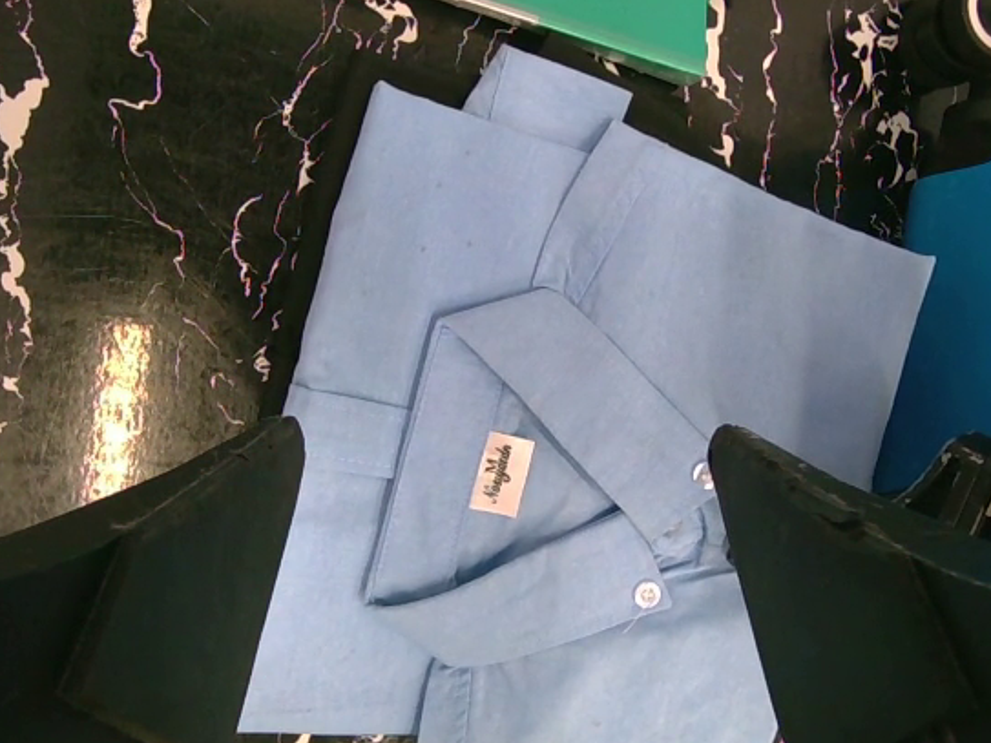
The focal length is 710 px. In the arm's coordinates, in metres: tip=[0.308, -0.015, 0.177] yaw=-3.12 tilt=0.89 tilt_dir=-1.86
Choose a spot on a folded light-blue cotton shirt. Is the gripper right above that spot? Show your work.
Folded light-blue cotton shirt: pixel (734, 303)
Going straight down, the gripper lands at: (387, 383)
Error right in the image ≈ 0.157 m
Error up in the image ≈ 0.035 m
Image right, in the arm's axes = (cos(yaw), sin(yaw)) = (cos(-3.12), sin(-3.12)) = (-1.000, -0.022)
Image up, in the arm's axes = (-sin(yaw), cos(yaw)) = (0.022, -1.000)
Move = error right × image right + error up × image up = 0.157 × (-1.000, -0.022) + 0.035 × (0.022, -1.000) = (-0.156, -0.038) m
Goal = tip + move = (0.308, -0.015) + (-0.156, -0.038) = (0.152, -0.053) m
Distance to move = √((-0.156)² + (-0.038)²) = 0.161 m
Lined up (within 0.02 m)? 0.161 ≥ 0.02, so no
